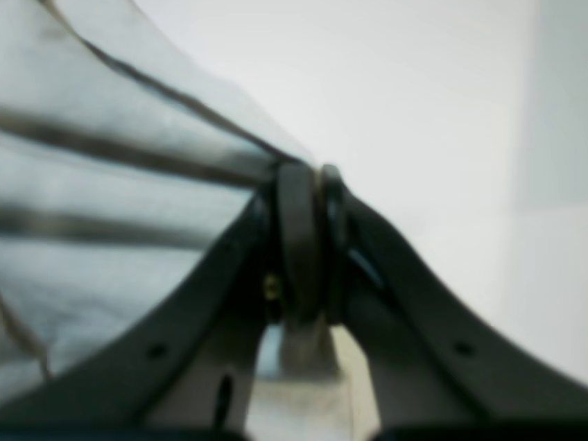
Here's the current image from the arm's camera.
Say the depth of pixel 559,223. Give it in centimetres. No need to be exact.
16cm

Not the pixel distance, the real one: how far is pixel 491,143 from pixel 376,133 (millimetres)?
54mm

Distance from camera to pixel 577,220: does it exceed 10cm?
yes

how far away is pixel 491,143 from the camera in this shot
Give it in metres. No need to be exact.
0.17m

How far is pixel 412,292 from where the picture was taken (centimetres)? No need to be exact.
7cm

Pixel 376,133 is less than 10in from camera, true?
yes

